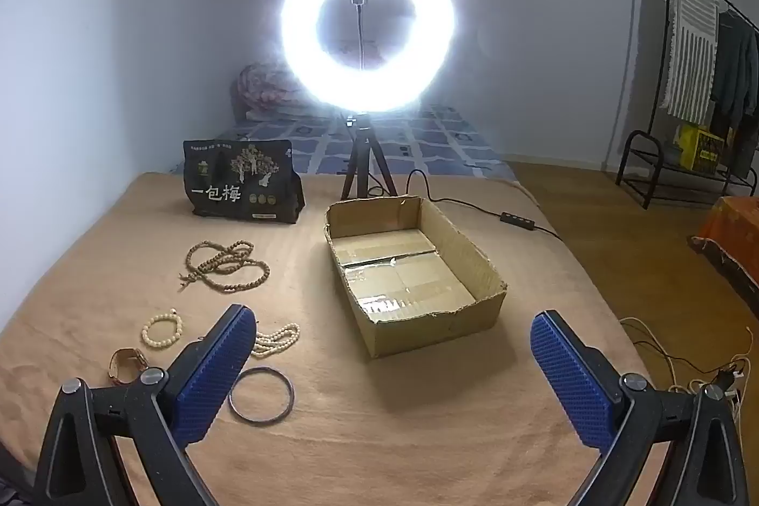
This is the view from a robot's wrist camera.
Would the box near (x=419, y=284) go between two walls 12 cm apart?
no
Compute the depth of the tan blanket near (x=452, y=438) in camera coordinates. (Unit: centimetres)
around 25.7 cm
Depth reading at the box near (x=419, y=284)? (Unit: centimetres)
around 44.9 cm
